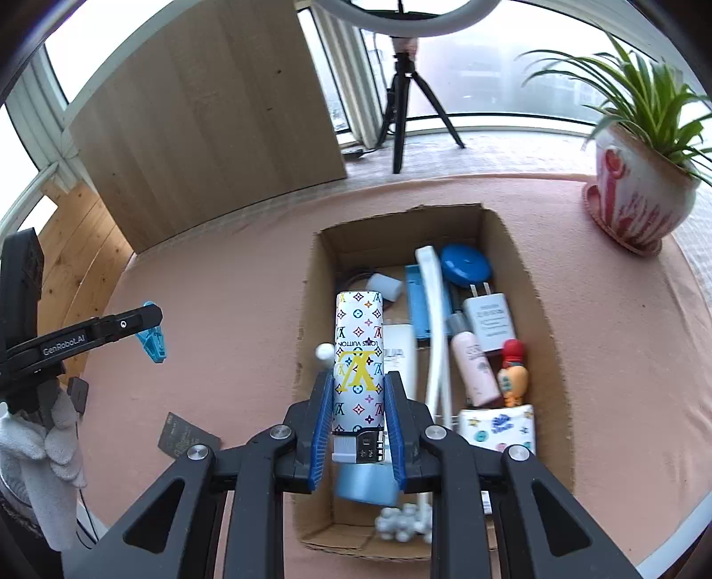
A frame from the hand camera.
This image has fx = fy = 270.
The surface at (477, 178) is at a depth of thirty-four centimetres.
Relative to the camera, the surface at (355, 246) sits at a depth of twenty-seven centimetres.
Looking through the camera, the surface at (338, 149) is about thirty-seven centimetres away.
